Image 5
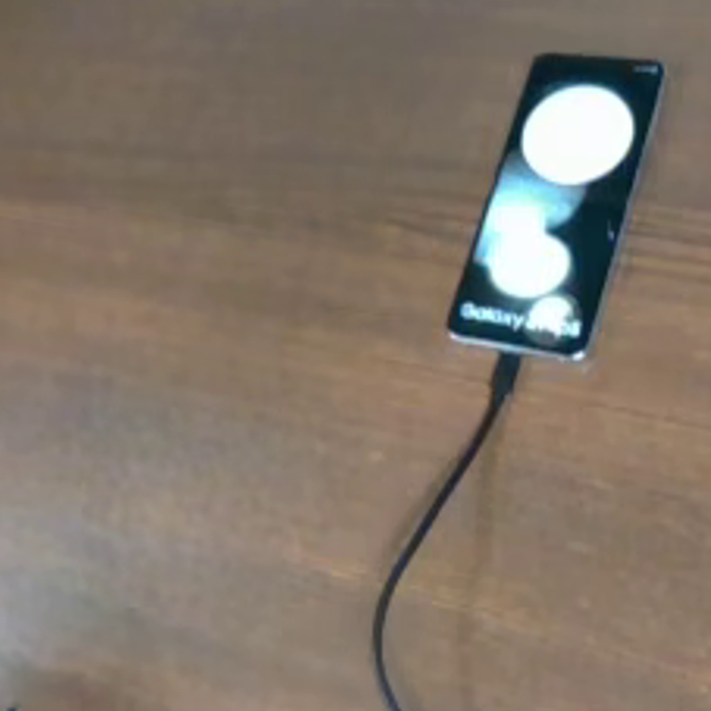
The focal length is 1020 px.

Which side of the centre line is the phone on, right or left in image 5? right
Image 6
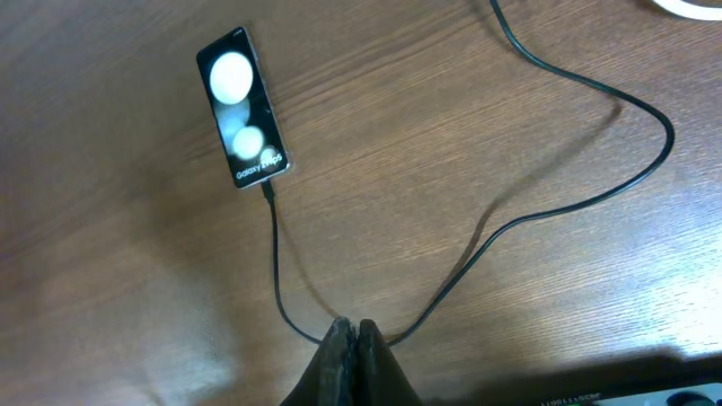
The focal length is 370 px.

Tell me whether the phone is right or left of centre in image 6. left
